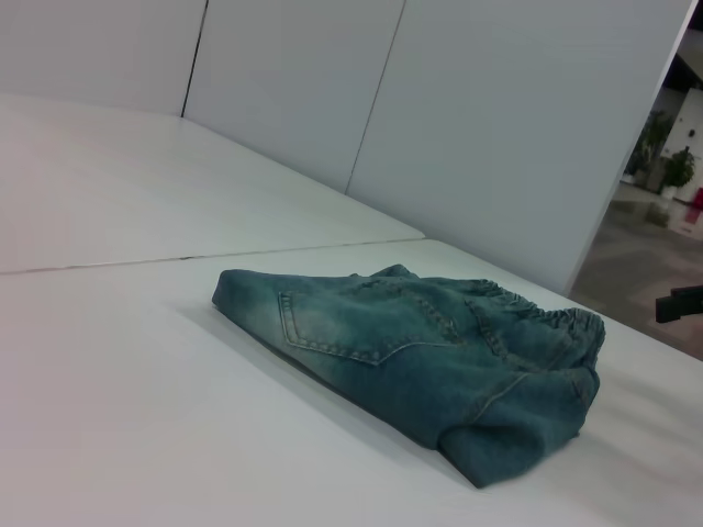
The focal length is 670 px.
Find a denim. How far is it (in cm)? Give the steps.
Location: (484, 376)
Edge pixels: (213, 299), (585, 415)
Apparent size = √((585 − 213)² + (415 − 299)²) = 390 px
True size ≈ 29.1 cm
Depth = focal length × true size ÷ apparent size = 670 × 29.1 ÷ 390 = 50.0 cm
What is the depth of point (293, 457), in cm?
37.4
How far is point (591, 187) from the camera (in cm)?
89.6
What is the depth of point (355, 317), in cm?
47.4
